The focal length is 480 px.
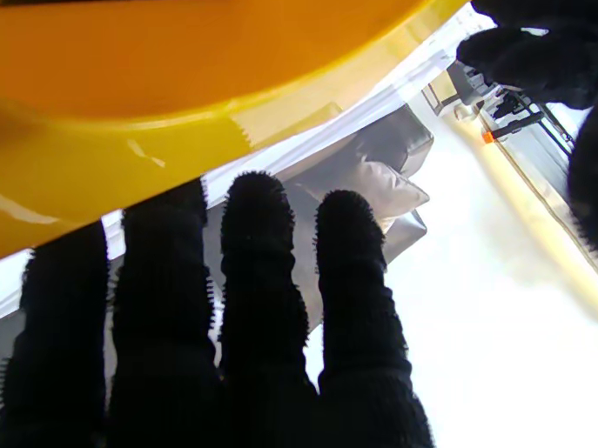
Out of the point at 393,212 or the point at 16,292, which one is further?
the point at 393,212

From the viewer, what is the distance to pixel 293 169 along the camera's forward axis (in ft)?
2.309

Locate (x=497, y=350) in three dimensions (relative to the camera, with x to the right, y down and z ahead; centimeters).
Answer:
(29.1, 18.7, 73.9)

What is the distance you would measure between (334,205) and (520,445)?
0.668 metres

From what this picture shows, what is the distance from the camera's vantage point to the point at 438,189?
0.882 m

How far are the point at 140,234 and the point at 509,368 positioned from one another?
0.745 meters

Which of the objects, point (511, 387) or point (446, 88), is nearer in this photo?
point (511, 387)

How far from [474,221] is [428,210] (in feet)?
0.362

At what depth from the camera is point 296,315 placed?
0.112 m

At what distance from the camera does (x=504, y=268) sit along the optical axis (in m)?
0.864

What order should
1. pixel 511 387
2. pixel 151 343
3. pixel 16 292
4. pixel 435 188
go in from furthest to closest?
pixel 435 188 → pixel 511 387 → pixel 16 292 → pixel 151 343

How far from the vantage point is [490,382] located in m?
0.696

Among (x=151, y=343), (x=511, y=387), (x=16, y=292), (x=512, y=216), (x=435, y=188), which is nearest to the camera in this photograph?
(x=151, y=343)

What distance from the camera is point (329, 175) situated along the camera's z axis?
2.457 feet

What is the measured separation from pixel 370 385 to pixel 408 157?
0.799 m

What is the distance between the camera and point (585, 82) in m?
0.147

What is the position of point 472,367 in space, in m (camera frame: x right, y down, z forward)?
(0.239, 0.200, 0.694)

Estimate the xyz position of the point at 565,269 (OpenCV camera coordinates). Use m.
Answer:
(0.503, 0.085, 0.958)

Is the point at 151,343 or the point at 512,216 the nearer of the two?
the point at 151,343

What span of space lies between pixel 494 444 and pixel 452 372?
97 millimetres

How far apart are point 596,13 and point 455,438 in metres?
0.546

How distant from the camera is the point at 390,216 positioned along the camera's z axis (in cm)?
77.4

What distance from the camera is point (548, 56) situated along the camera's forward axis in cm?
14.8
